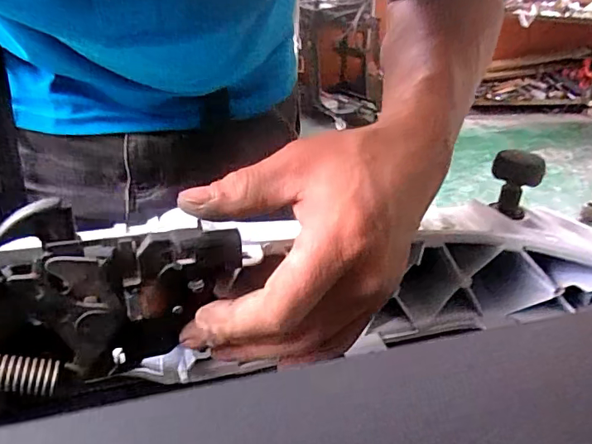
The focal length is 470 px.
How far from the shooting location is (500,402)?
0.350 meters

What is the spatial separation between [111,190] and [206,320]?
0.338m

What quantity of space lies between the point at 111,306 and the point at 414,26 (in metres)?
0.276

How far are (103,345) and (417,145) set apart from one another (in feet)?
0.600

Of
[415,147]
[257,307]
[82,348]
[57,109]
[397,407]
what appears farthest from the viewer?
[57,109]

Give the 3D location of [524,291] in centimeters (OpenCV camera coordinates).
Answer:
(15.1, 4.6, 30.3)

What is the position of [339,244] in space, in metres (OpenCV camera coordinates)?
(0.019, 0.010, 0.200)

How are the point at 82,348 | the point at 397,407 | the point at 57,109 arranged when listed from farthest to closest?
the point at 57,109 → the point at 397,407 → the point at 82,348

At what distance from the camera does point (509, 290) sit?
30.2cm

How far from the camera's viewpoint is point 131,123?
0.475m

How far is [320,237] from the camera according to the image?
7.93 inches

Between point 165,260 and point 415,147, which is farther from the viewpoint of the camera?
point 415,147

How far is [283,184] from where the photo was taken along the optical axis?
0.746 feet

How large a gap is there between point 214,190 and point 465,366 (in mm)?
268

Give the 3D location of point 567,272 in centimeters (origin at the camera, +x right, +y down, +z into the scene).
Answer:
(17.7, 3.3, 29.8)

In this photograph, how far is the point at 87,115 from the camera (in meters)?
0.470

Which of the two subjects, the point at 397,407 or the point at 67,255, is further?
the point at 397,407

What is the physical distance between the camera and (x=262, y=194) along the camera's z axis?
227 mm

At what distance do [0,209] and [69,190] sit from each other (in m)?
0.069

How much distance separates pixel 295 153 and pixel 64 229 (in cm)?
10.8

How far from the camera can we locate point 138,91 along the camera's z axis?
46.4 cm

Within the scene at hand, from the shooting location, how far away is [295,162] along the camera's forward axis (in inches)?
8.96

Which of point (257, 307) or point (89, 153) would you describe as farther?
point (89, 153)
